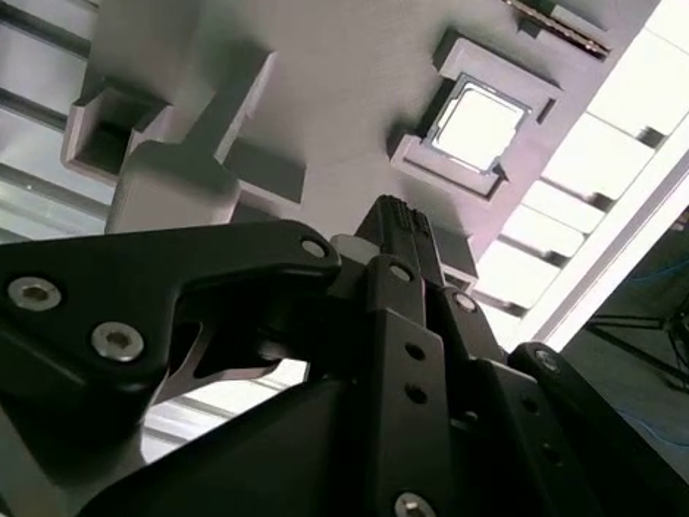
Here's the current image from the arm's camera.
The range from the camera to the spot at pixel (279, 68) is 267 millimeters.
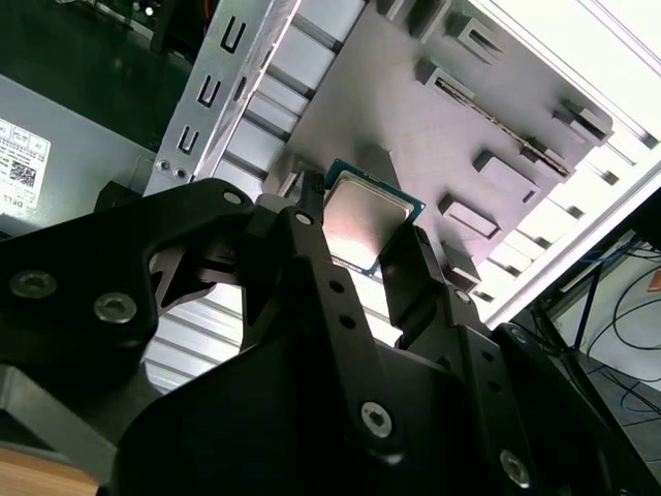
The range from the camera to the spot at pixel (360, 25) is 288 millimeters.
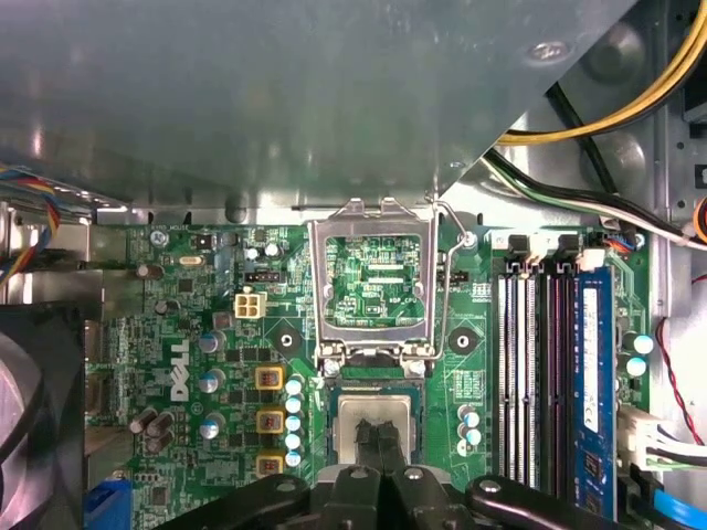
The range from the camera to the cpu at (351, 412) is 180 millimeters.
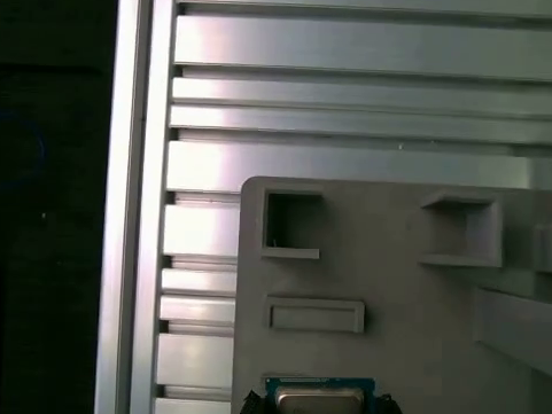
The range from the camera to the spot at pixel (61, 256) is 1162 millimeters.
